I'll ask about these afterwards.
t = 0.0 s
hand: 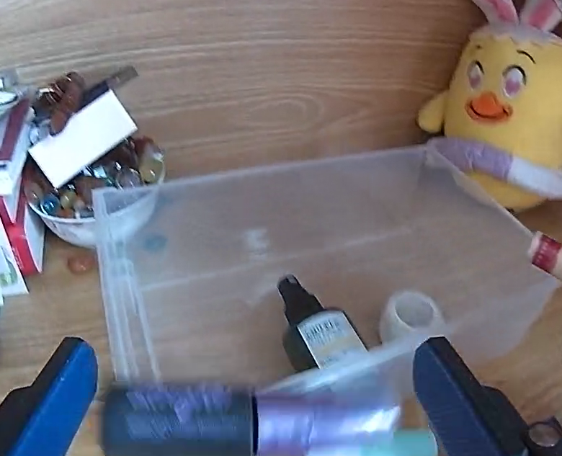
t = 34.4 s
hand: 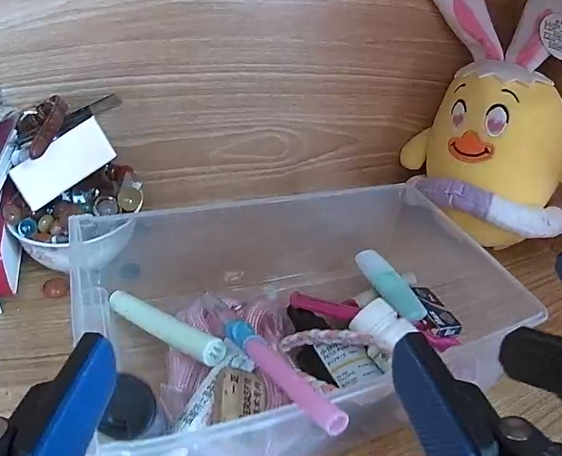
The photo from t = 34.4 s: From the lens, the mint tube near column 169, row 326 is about 239 mm away.
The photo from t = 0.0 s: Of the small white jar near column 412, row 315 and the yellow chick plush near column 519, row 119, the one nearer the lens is the small white jar.
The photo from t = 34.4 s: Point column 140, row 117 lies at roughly 349 mm from the camera.
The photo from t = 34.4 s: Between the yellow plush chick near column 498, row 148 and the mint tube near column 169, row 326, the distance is 300 mm.
